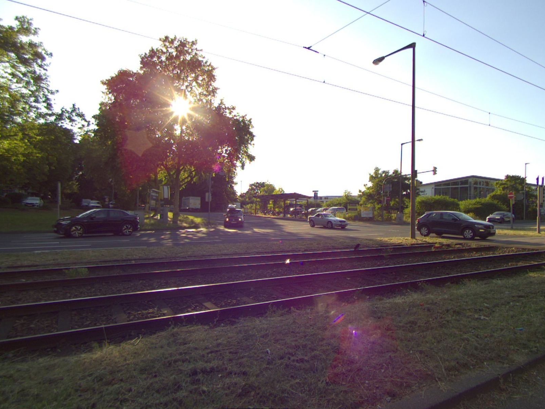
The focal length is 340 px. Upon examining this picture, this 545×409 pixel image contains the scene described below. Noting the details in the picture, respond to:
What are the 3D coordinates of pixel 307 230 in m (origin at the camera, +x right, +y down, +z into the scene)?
(2.34, 1.73, 23.11)

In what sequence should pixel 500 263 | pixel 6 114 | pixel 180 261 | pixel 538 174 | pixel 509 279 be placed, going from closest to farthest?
pixel 509 279
pixel 180 261
pixel 500 263
pixel 6 114
pixel 538 174

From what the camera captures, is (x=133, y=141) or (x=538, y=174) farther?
(x=538, y=174)

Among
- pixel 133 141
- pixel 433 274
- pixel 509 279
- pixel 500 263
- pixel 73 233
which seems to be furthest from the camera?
pixel 133 141

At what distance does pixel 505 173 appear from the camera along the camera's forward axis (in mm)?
67320

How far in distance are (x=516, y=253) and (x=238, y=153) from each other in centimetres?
3936

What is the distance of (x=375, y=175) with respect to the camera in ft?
155

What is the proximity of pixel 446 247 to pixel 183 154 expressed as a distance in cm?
3421

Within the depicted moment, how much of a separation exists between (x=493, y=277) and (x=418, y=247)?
7.52 metres

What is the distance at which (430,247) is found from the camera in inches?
569

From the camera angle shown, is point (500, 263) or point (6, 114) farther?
point (6, 114)

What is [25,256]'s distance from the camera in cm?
855

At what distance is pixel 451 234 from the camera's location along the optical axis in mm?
20856

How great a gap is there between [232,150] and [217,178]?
109 ft

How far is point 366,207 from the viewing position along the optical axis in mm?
44491

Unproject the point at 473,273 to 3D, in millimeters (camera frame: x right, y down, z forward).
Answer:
(4862, 1604, 8366)

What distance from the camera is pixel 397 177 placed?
46.2 m

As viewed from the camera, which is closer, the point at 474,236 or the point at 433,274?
the point at 433,274

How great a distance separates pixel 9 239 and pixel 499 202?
70205 millimetres

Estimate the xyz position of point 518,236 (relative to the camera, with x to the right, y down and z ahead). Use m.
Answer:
(13.51, 1.70, 19.12)

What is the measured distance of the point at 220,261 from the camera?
9605 mm

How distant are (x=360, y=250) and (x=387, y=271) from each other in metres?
4.57

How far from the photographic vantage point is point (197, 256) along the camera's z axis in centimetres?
1022
